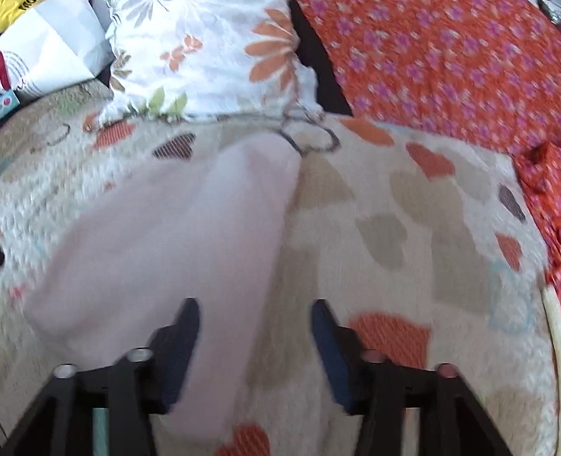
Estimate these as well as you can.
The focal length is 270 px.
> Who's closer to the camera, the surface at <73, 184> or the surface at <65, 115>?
The surface at <73, 184>
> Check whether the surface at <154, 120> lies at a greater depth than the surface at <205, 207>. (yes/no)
Yes
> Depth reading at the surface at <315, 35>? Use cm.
38.8 cm
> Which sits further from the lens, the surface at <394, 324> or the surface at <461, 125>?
The surface at <461, 125>
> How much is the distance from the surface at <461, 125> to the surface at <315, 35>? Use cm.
33.8 cm
